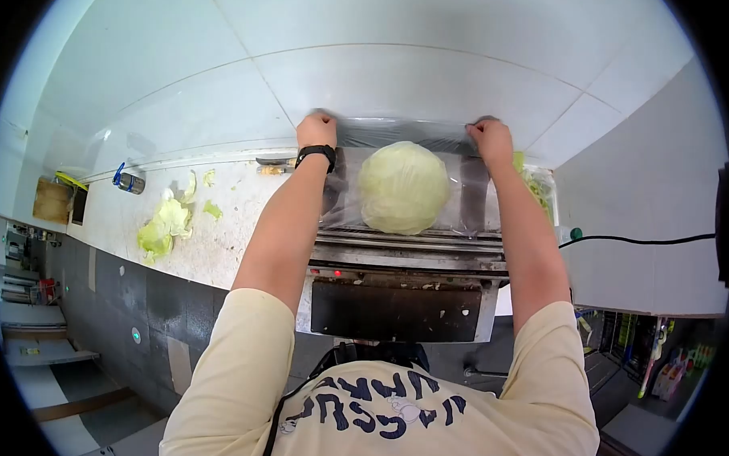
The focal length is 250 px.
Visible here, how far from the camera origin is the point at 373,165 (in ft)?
1.382

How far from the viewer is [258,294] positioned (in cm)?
23.4

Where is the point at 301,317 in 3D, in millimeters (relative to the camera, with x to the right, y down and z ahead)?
(-151, 215, 555)

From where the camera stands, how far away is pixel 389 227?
0.438 meters

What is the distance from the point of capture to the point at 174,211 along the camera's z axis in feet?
2.400

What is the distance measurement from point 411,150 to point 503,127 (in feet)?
0.670

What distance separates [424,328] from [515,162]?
1.576 ft

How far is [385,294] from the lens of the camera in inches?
20.85

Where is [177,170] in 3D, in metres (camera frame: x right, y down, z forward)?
(-0.760, -0.232, 0.777)

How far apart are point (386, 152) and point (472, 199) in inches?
8.62

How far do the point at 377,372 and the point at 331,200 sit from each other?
35.2 centimetres

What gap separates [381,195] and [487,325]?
0.415 m

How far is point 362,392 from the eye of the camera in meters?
0.292

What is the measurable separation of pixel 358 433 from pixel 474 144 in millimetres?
531

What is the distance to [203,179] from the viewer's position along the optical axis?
74.6 centimetres

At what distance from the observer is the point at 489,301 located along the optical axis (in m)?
0.522

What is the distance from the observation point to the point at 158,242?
0.726m

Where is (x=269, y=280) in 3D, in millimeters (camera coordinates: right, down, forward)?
(-109, 60, 264)
